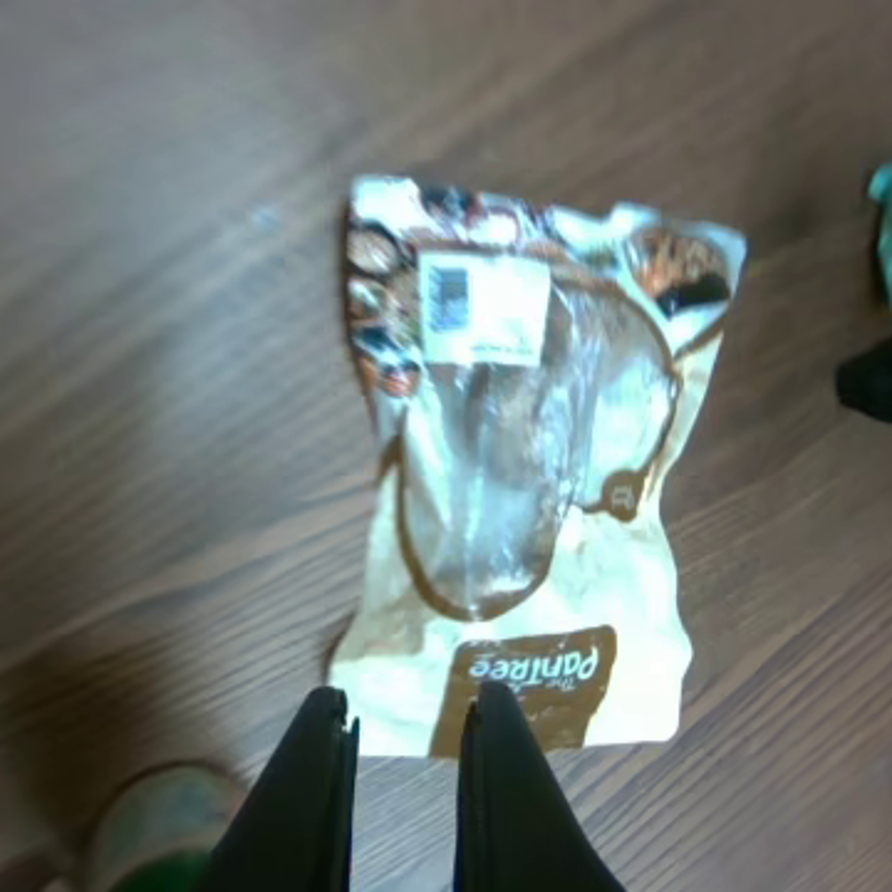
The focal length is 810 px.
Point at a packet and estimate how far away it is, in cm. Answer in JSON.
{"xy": [531, 313], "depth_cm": 29.7}
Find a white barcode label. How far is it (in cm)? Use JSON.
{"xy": [481, 293], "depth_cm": 29.4}
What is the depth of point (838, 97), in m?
0.36
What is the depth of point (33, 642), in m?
0.29
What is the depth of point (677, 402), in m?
0.32
